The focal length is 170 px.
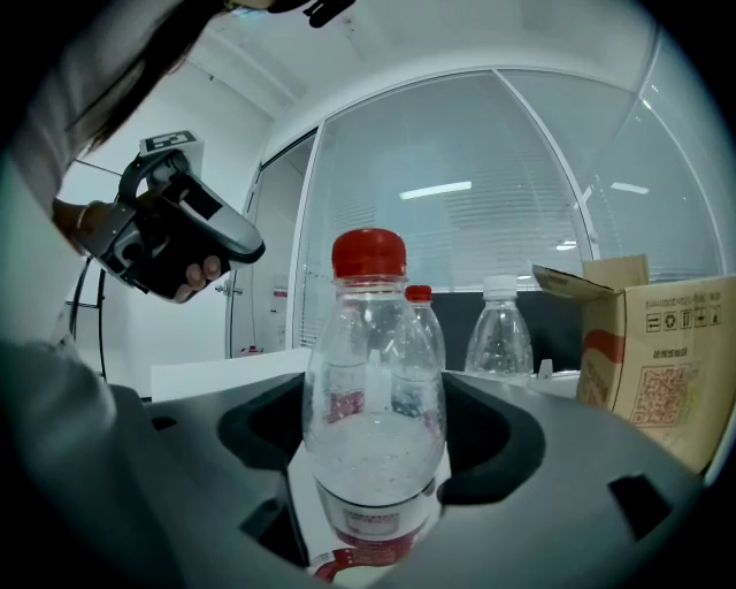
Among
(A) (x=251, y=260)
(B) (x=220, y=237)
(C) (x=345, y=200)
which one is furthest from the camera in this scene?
(C) (x=345, y=200)

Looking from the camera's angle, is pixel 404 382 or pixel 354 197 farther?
pixel 354 197

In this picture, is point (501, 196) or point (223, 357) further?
point (223, 357)

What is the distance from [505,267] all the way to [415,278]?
321 millimetres

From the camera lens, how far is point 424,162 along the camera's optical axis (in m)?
0.652

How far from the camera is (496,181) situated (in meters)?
0.510

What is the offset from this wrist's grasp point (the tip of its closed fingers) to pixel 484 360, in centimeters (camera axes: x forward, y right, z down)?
(2.5, 11.0, 1.1)

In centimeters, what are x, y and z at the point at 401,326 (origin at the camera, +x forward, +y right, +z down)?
(7.2, 1.4, 1.6)

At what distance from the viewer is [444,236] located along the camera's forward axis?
605 mm

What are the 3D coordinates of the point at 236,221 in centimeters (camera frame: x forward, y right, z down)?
(11.6, -10.9, -5.5)

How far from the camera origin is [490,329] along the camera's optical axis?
135mm

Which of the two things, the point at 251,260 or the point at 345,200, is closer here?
the point at 251,260

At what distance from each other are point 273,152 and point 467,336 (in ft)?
6.925

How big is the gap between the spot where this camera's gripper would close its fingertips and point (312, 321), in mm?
765

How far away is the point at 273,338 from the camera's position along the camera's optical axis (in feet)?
5.945

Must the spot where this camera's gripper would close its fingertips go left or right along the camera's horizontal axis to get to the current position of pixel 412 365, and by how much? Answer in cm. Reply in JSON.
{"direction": "right", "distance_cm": 2.5}

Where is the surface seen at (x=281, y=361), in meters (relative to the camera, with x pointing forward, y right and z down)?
(0.537, -0.307, 0.254)

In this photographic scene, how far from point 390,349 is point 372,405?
0.024 meters

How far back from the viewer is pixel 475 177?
55.1 centimetres

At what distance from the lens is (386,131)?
759 millimetres

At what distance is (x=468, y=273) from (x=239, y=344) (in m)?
2.047

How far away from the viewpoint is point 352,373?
63mm

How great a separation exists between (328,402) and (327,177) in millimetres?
1132

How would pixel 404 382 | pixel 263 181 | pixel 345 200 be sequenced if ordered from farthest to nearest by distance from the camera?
1. pixel 263 181
2. pixel 345 200
3. pixel 404 382

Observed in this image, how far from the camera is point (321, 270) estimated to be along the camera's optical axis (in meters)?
0.832

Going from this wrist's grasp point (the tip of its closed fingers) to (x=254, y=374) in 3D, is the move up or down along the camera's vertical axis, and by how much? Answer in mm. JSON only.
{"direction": "down", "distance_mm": 186}
